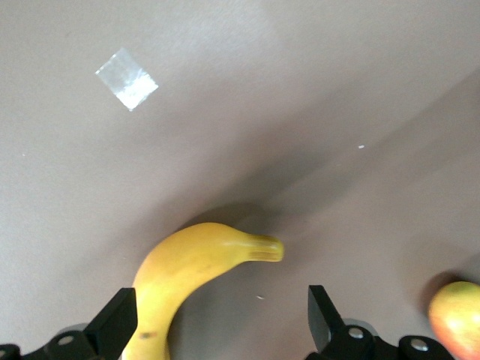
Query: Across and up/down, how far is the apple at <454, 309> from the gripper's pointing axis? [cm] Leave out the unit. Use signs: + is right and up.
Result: (17.2, -3.9)
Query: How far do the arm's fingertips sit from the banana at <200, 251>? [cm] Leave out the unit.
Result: 3.2
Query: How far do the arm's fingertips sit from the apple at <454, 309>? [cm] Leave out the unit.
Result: 18.4
